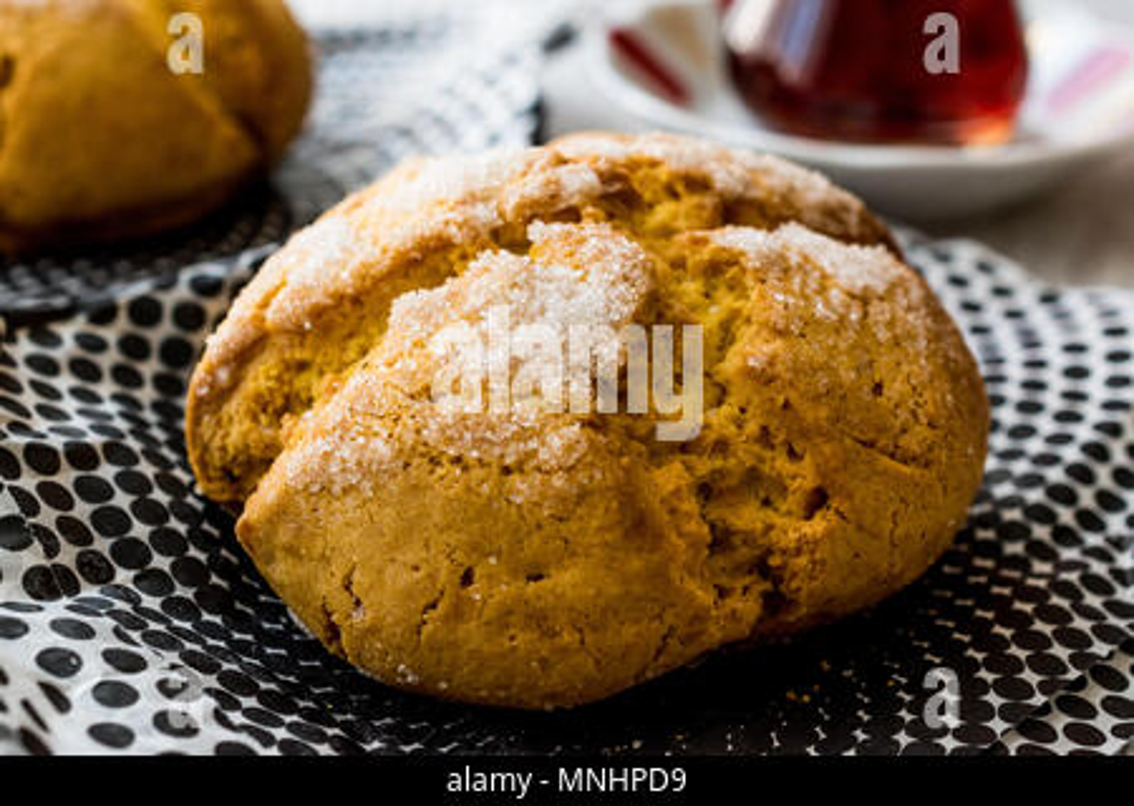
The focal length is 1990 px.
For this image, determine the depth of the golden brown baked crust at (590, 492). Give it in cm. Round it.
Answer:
Depth: 22 centimetres.
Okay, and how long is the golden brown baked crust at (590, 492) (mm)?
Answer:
close to 90 millimetres
